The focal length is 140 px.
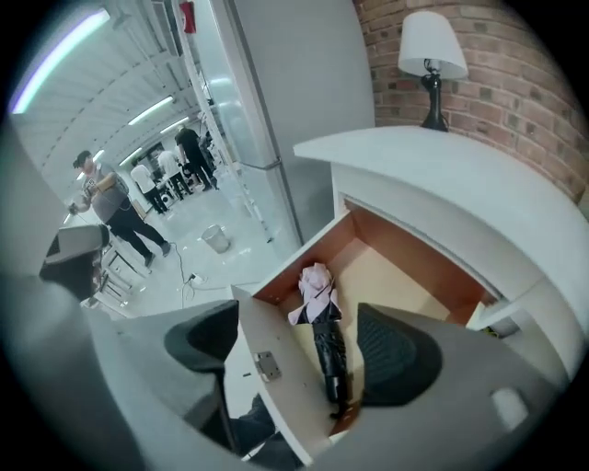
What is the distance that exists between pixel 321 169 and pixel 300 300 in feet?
1.361

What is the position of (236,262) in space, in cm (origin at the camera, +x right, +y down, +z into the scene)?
(-48.2, 21.8, 107.3)

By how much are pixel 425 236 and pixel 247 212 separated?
1679 mm

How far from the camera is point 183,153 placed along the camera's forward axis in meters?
2.404

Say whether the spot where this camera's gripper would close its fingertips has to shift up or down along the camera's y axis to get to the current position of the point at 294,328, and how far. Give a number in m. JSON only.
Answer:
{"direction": "down", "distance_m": 0.153}

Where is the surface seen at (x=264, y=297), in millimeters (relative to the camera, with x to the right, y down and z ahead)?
(-68, 132, 281)

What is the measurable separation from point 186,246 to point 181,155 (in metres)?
2.594

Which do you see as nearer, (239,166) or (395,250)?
(395,250)

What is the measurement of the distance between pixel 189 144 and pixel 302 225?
11.734ft

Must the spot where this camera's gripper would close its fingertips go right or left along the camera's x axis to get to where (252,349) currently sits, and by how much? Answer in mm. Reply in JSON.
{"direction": "left", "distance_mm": 52}

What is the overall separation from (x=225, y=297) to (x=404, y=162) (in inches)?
42.43

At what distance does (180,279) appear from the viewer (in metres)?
1.055

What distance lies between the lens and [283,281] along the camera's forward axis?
0.285 meters

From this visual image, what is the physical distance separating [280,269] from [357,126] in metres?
0.578

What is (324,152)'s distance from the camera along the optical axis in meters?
0.145

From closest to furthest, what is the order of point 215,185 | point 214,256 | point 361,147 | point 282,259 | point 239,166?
point 361,147 → point 239,166 → point 282,259 → point 214,256 → point 215,185

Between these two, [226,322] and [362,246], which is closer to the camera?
[226,322]

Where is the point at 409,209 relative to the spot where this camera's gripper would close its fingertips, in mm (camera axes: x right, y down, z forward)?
(143, -85, 31)

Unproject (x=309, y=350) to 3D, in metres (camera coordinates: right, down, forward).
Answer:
(0.028, 0.236, 0.236)

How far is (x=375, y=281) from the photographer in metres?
0.264

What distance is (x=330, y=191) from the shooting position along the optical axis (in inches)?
20.70

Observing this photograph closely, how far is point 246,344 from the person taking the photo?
15.3 cm

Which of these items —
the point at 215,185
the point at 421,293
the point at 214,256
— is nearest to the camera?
the point at 421,293

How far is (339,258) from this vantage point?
1.085 feet

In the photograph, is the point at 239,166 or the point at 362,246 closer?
the point at 362,246

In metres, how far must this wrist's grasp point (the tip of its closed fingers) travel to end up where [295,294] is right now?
0.235

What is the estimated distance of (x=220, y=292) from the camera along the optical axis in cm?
89.4
